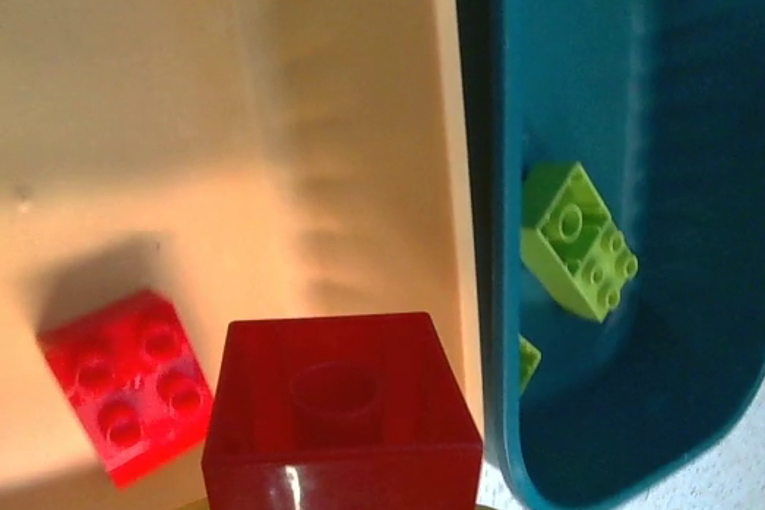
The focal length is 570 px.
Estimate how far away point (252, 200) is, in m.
0.165
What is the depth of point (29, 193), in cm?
13.4
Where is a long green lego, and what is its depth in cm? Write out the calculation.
Pixel: (575, 247)
Edge pixels: (528, 267), (611, 217)
Size in pixels = sqrt((611 - 528)**2 + (267 - 217)**2) = 97 px
True size ~ 3.7 cm
Distance = focal length * true size / size in pixels = 570 * 3.7 / 97 = 21.7 cm
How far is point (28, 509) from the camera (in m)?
0.149
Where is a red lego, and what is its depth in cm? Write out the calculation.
Pixel: (344, 452)
Edge pixels: (208, 491), (477, 477)
Size in pixels = sqrt((477 - 208)**2 + (491 - 477)**2) = 269 px
True size ~ 3.1 cm
Distance = focal length * true size / size in pixels = 570 * 3.1 / 269 = 6.6 cm
